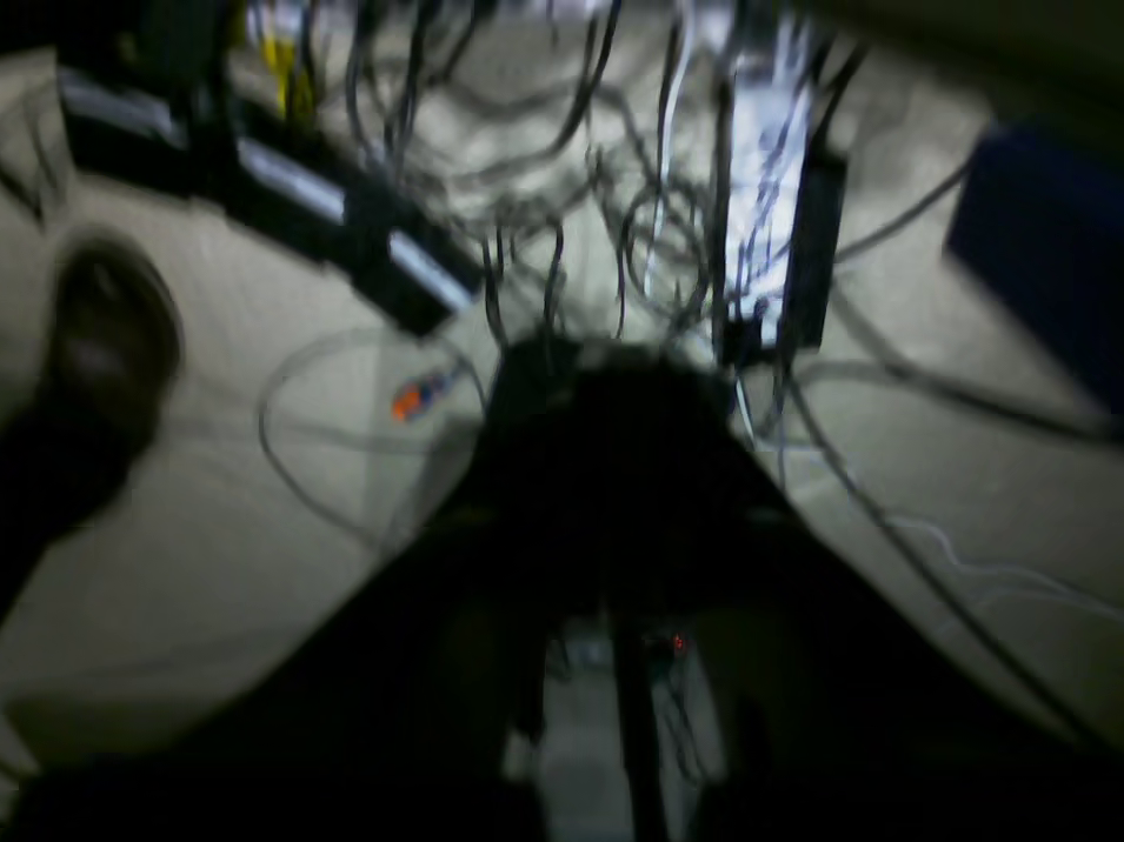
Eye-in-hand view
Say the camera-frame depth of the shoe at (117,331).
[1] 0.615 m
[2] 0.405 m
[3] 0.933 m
[1]
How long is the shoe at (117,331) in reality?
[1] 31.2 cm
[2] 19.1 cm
[2]
